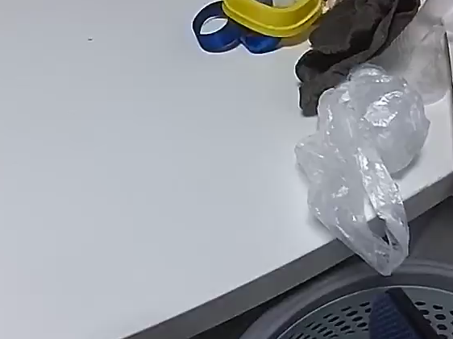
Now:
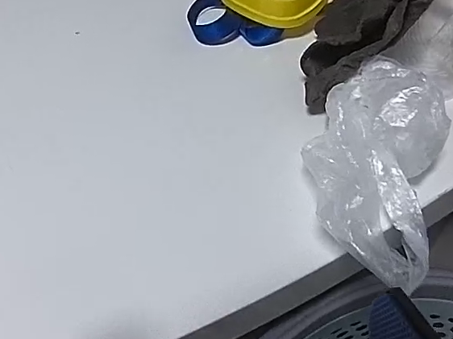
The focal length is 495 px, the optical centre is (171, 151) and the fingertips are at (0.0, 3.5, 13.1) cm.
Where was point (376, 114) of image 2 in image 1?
[361, 115]
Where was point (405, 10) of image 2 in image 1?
[391, 22]
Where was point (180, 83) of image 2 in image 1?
[184, 87]
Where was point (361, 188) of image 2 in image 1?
[347, 180]
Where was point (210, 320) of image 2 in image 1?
[202, 302]
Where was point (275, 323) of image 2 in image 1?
[267, 305]
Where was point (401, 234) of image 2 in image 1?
[384, 223]
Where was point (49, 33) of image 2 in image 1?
[60, 39]
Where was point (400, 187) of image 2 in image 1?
[383, 180]
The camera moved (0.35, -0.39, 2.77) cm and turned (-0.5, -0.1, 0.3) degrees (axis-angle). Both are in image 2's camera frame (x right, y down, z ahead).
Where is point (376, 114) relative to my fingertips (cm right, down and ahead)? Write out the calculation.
In image 1: (361, 115)
Lens distortion: too large to triangulate
Depth ≈ 21.7 cm
Right of the camera ≈ 9.6 cm
Down from the camera ≈ -1.8 cm
Offset = (right, down, depth) - fingertips = (9.6, -1.8, 21.7) - (0.0, 3.5, 13.1) = (9.6, -5.3, 8.6) cm
Between the fingers? no
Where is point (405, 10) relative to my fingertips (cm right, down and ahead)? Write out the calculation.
In image 1: (391, 22)
Lens distortion: too large to triangulate
Depth ≈ 24.6 cm
Right of the camera ≈ 13.1 cm
Down from the camera ≈ -7.9 cm
Offset = (right, down, depth) - fingertips = (13.1, -7.9, 24.6) - (0.0, 3.5, 13.1) = (13.1, -11.4, 11.5) cm
Between the fingers? no
